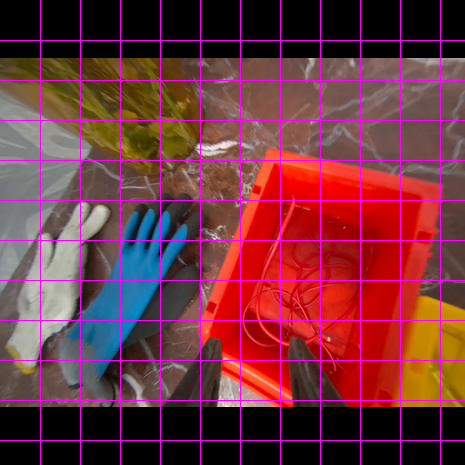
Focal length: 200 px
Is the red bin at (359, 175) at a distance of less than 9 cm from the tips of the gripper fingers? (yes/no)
no

